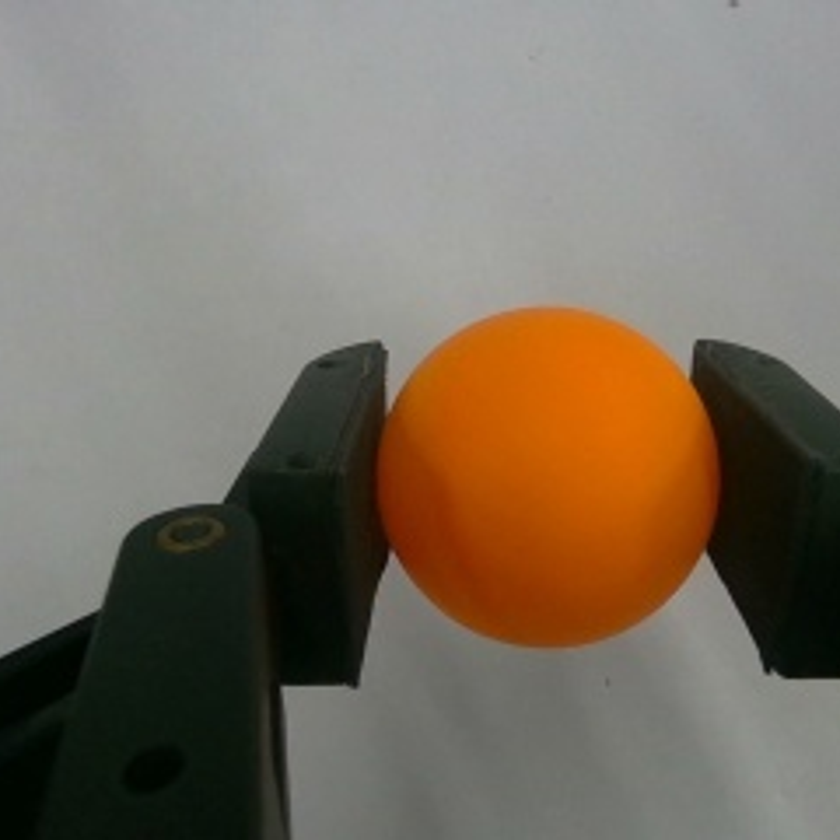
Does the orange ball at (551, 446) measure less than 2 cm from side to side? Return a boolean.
false
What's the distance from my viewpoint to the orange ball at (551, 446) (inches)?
3.3 in
